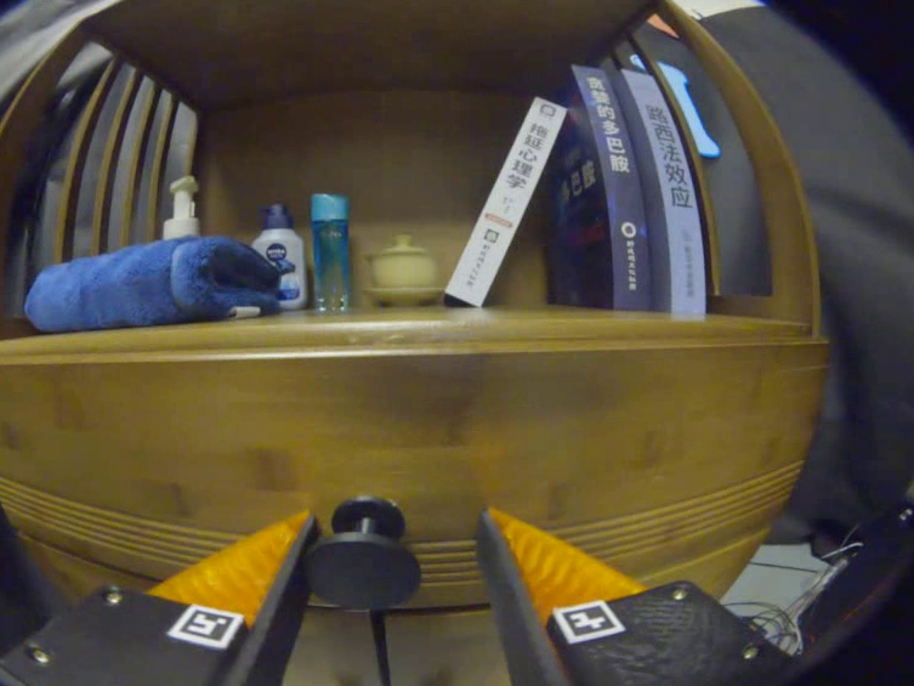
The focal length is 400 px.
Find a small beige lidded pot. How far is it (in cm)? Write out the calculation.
Position in the image: (404, 268)
Opposite edges: (371, 272), (437, 269)
Size in the image = sqrt((437 - 371)^2 + (272 - 269)^2) = 66 px
Actual size: about 6.7 cm
Depth = focal length * actual size / size in the image = 400 * 6.7 / 66 = 40.6 cm
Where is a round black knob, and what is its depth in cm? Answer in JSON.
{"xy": [363, 554], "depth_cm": 10.9}
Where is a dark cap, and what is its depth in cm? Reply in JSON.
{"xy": [276, 217], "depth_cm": 40.6}
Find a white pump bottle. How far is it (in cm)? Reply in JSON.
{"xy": [182, 208], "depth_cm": 36.9}
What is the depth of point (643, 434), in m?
0.14
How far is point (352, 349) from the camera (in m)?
0.14
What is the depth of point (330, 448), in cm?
14.1
